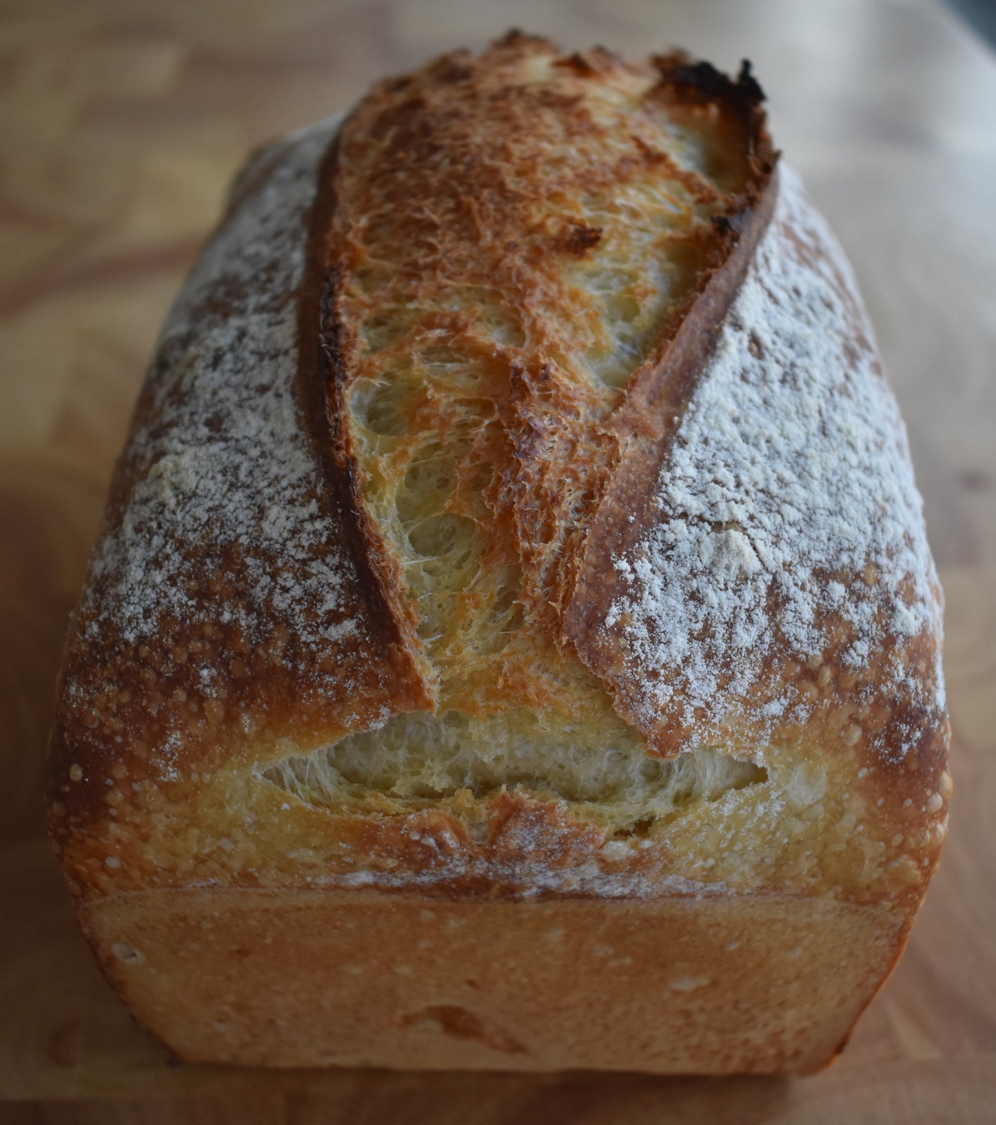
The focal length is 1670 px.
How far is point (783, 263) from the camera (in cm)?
29.6
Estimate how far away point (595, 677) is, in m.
0.246
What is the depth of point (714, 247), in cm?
28.6
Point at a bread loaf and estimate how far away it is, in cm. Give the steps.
Position in the image: (506, 601)
Endpoints: (451, 1066), (577, 58)
Size in pixels = sqrt((577 - 451)**2 + (1066 - 58)**2) = 1016 px
True size ~ 16.0 cm
Depth = focal length * true size / size in pixels = 1670 * 16.0 / 1016 = 26.3 cm
